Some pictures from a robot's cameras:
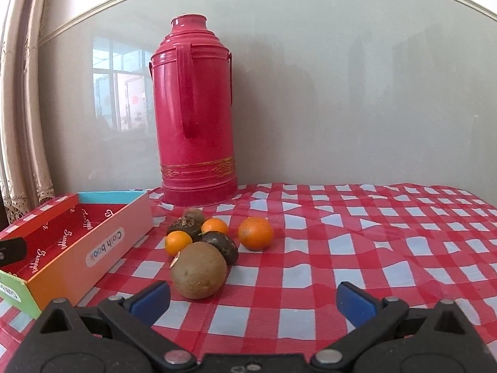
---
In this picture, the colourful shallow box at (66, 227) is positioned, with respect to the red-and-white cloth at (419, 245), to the left.
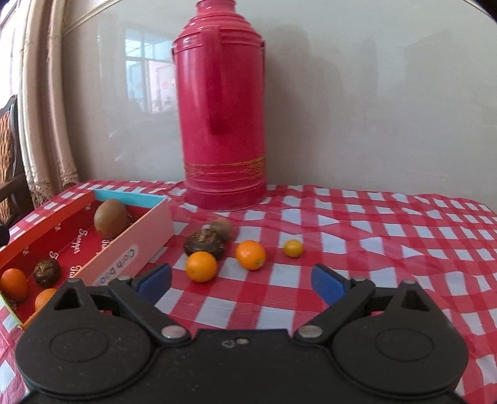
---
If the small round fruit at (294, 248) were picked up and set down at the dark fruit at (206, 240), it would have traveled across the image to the left.
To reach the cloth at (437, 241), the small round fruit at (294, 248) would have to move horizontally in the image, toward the right.
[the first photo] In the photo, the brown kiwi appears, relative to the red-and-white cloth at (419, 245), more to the left.
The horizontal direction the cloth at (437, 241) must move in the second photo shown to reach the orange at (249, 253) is left.
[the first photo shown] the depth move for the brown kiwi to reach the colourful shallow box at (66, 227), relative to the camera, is farther
